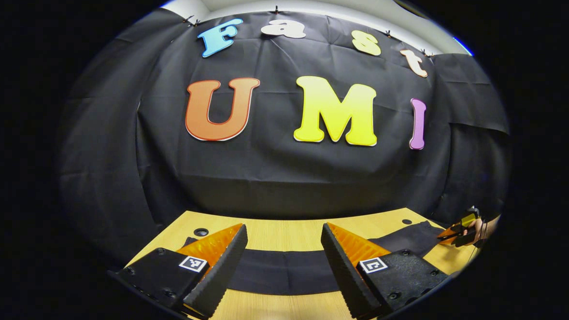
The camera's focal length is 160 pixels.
Measure the straight-line distance from pixel <198, 61> to the table at <280, 232>.
A. 80.4 centimetres
B. 169.2 centimetres
A
What's the difference between how far pixel <198, 61> is and how far pixel <246, 274> is from the camera?
A. 5.1 centimetres
B. 10.2 centimetres
C. 20.5 centimetres
D. 41.0 centimetres
C
Say the depth of the table at <280, 232>.
A. 140.1 centimetres
B. 78.0 centimetres
C. 43.4 centimetres
C
Is distance camera to pixel <280, 159> smaller than 100 centimetres?
A. No
B. Yes
B
Can you tell how far pixel <338, 176> is from the camera?
A. 52.6 centimetres
B. 85.1 centimetres
C. 137.7 centimetres
D. 222.8 centimetres
A
Estimate depth: pixel <226, 103>.
A. 334.9 centimetres
B. 174.4 centimetres
C. 47.3 centimetres
D. 90.8 centimetres
C
Check whether the distance from the camera to pixel <184, 216> is below 76 centimetres.
A. No
B. Yes
B
What's the camera's distance to pixel <347, 76>?
A. 71.1 centimetres
B. 48.9 centimetres
B
